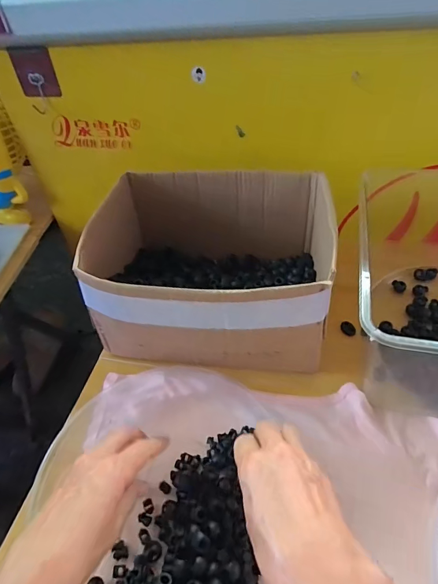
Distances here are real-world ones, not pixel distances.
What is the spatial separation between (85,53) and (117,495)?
21.67 inches

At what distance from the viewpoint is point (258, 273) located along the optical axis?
1.718 ft

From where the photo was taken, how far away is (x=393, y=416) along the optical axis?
389 mm

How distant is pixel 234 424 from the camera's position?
0.39 metres

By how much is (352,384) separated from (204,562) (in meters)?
0.22

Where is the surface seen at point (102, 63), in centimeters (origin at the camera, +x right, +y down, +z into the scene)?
(-16.4, -32.2, 52.4)

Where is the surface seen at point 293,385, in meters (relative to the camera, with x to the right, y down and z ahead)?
(0.087, 0.109, 0.431)

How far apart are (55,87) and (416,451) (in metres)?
0.66

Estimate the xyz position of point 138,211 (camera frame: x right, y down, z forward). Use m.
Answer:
(-0.121, -0.121, 0.564)

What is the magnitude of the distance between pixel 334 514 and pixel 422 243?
1.600ft

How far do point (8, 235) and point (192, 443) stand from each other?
0.50 m

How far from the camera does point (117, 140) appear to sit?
0.58m

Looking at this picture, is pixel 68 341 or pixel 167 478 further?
pixel 68 341

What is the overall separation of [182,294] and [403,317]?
30.7cm

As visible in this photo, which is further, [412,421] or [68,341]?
[68,341]

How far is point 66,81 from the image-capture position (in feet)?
1.78

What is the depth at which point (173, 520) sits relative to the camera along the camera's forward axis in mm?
334

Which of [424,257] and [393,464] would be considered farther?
[424,257]

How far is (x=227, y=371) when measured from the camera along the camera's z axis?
44.8 cm

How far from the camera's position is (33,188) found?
747mm

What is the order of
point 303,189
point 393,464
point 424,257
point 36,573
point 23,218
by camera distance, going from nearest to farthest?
point 36,573 < point 393,464 < point 303,189 < point 424,257 < point 23,218

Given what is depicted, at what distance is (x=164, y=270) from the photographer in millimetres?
505

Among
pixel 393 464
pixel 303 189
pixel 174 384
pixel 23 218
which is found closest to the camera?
pixel 393 464
